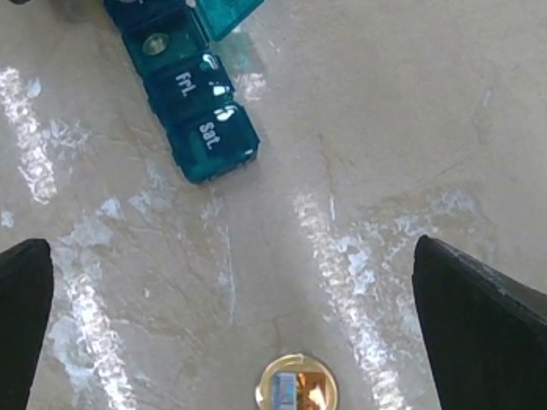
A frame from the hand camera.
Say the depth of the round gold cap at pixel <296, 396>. 11.3 inches
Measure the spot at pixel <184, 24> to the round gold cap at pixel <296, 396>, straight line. 7.3 inches
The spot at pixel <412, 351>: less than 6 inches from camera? No
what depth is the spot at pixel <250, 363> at 11.9 inches
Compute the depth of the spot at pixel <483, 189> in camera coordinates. 12.5 inches
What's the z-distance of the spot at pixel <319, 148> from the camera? 12.5 inches
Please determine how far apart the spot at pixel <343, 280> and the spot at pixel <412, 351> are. 1.8 inches
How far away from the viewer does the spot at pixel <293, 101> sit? 12.6 inches
